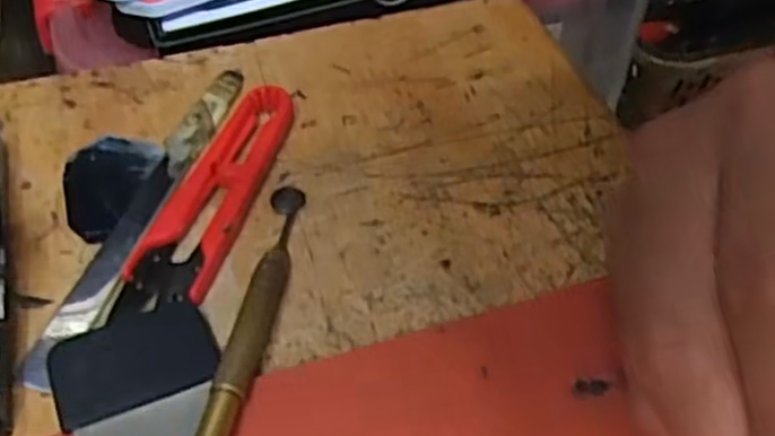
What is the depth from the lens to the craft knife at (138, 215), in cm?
26.4
